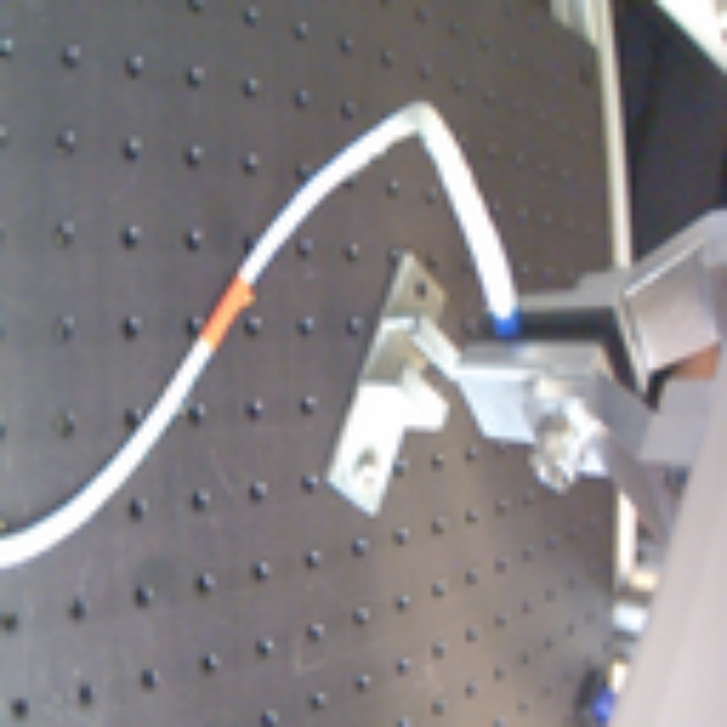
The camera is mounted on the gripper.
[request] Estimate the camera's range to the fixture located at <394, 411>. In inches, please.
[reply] 10.5
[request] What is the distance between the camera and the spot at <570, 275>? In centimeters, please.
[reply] 36.4
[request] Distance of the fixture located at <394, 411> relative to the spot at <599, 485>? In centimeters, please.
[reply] 19.4
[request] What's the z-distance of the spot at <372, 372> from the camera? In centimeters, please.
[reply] 26.1
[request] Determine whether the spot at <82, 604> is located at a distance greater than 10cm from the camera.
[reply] Yep
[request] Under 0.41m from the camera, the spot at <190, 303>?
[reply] Yep
